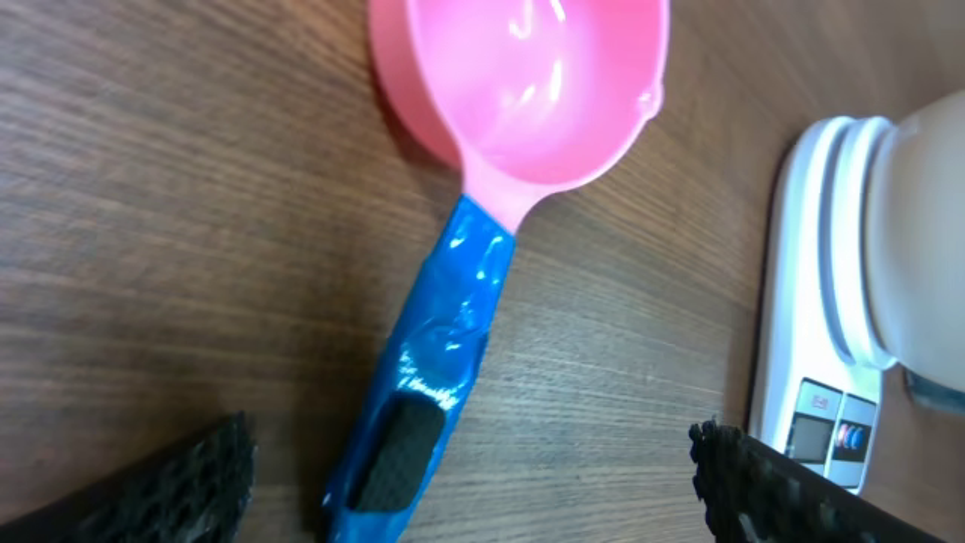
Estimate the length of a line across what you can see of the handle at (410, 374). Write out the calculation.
Actual size ~ 2.1 cm
Opposite edges: (379, 361), (466, 398)
Size in the image = sqrt((466 - 379)**2 + (398 - 361)**2) = 95 px
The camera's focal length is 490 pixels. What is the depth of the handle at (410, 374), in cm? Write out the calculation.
Distance from the camera = focal length * actual size / size in the image = 490 * 2.1 / 95 = 10.8 cm
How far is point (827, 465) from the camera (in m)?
0.267
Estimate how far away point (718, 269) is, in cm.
22.7
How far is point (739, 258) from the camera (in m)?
0.241
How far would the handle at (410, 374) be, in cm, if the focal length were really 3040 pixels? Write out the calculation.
Distance from the camera = focal length * actual size / size in the image = 3040 * 2.1 / 95 = 67.2 cm
